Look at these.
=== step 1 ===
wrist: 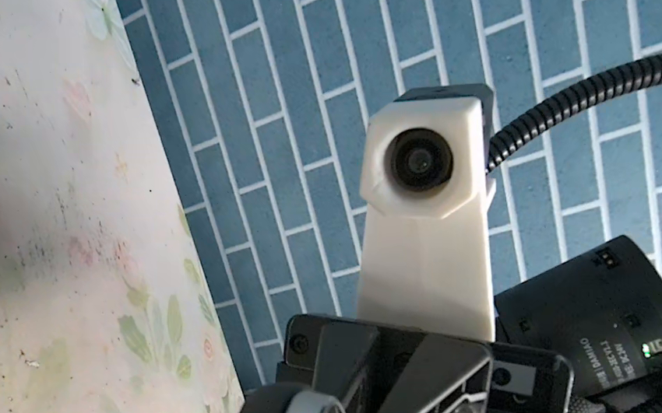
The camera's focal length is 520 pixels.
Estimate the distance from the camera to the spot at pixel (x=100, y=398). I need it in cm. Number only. 32.4
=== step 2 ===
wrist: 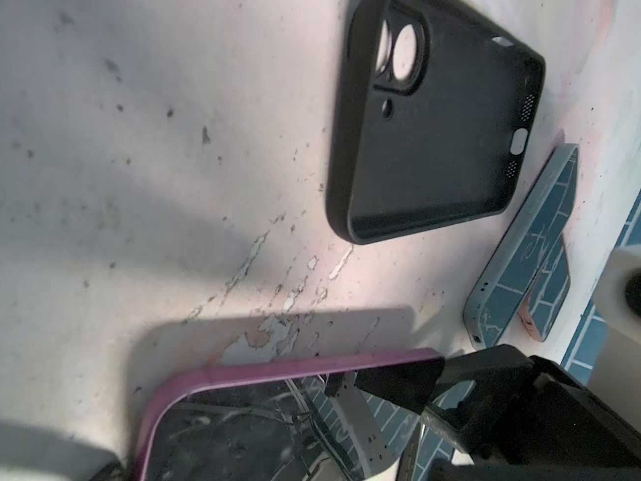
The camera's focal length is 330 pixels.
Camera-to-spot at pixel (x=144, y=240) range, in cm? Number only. 7.5
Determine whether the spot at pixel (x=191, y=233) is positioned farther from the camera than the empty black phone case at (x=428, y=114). No.
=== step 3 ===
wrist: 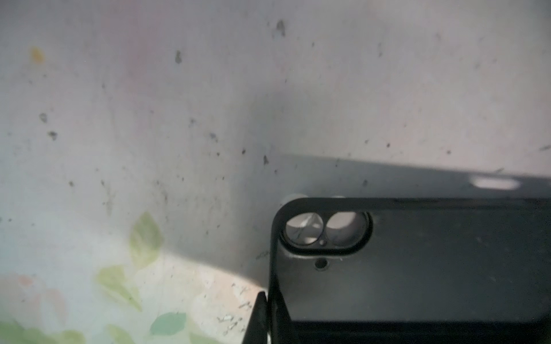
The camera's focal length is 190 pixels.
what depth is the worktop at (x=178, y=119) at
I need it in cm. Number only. 7.6
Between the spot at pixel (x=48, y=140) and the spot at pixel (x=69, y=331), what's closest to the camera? spot at pixel (x=48, y=140)
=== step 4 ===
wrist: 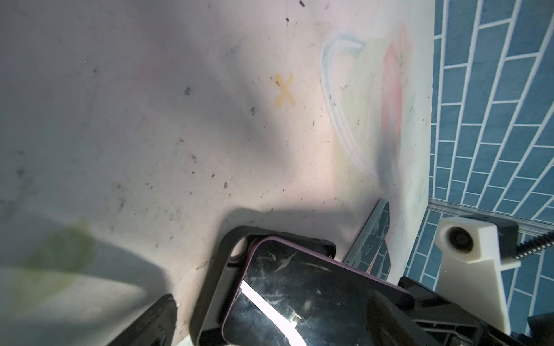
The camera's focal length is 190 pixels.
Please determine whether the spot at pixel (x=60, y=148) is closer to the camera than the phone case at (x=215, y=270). Yes.
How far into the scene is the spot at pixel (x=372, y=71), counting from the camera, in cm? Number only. 20.5
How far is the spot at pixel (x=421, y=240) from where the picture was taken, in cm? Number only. 76.4
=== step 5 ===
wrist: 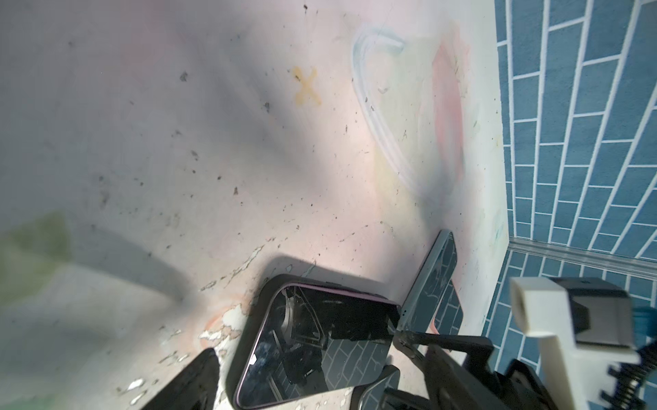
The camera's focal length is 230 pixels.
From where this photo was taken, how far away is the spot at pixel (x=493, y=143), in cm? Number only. 42.5
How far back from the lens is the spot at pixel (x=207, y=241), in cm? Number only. 10.8
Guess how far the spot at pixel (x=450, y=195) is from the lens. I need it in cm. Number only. 31.4
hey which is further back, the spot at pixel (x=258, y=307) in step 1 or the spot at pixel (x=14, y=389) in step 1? spot at pixel (x=258, y=307) in step 1
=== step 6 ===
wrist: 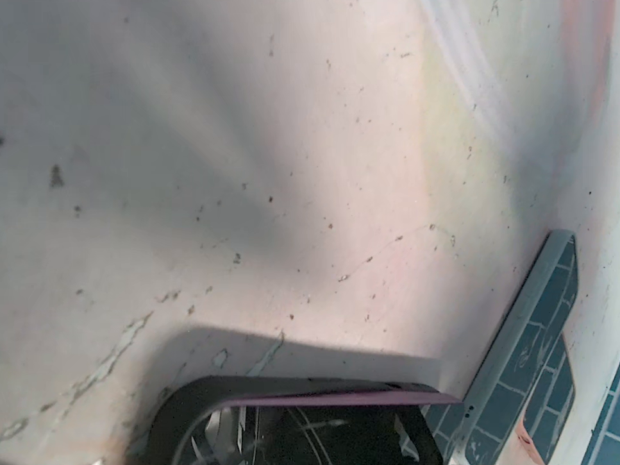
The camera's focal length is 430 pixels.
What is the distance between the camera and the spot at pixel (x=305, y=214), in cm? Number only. 12.0
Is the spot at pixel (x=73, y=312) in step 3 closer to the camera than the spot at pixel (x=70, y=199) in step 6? No.
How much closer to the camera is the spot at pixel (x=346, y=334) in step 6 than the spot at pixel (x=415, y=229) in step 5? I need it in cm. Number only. 11.3
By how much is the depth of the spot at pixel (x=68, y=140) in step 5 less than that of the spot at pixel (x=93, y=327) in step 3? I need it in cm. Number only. 4.1
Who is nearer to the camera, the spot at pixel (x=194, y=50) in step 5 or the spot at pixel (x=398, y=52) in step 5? spot at pixel (x=194, y=50) in step 5
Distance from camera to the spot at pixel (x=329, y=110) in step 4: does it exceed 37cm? No.
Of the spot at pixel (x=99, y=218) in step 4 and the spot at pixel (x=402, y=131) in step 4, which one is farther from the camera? spot at pixel (x=402, y=131) in step 4
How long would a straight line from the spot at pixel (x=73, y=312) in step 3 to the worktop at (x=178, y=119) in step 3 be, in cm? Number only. 12.6
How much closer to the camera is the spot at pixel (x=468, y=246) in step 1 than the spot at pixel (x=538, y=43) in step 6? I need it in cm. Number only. 4.5
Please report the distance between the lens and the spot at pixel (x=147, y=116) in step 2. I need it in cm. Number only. 7.1
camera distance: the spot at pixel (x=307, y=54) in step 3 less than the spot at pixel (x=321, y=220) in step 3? Yes.
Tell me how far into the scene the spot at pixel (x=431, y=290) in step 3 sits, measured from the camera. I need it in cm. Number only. 9.9
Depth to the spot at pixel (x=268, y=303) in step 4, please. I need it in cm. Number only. 12.6
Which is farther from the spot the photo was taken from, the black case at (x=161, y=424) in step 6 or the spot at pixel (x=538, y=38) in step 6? spot at pixel (x=538, y=38) in step 6
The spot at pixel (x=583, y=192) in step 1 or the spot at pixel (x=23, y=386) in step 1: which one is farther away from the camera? spot at pixel (x=583, y=192) in step 1
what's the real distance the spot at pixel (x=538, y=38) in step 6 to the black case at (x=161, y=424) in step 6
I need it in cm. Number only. 21.5
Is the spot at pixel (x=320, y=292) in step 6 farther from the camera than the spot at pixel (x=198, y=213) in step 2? Yes.
